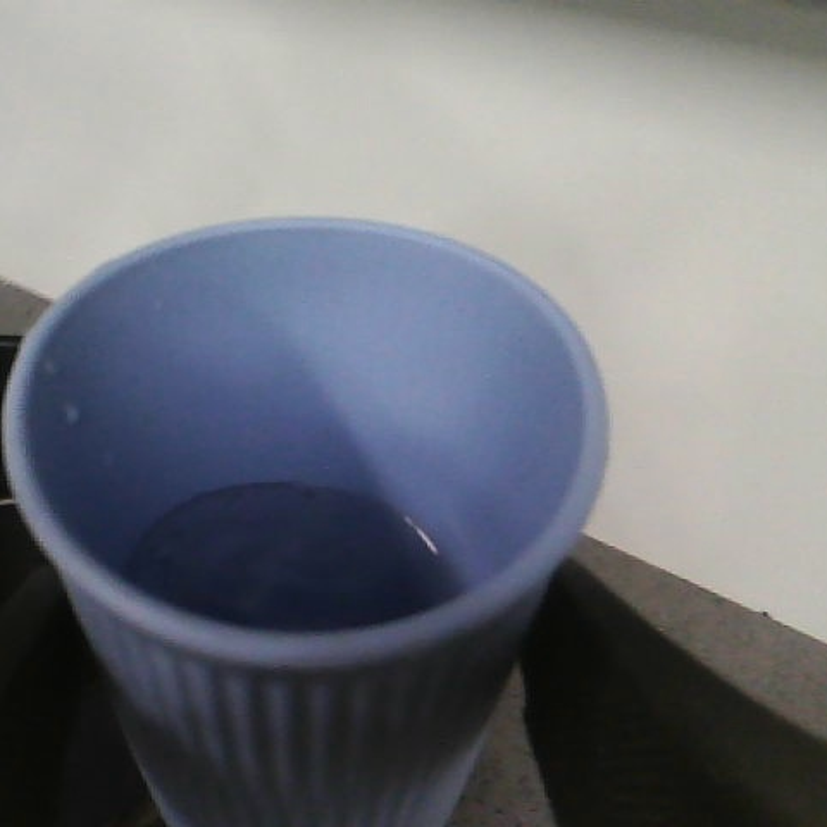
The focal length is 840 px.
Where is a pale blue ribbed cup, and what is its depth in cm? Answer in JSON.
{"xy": [302, 431], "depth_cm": 16.8}
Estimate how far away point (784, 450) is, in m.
0.41
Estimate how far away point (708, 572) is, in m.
0.46
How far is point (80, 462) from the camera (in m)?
0.13
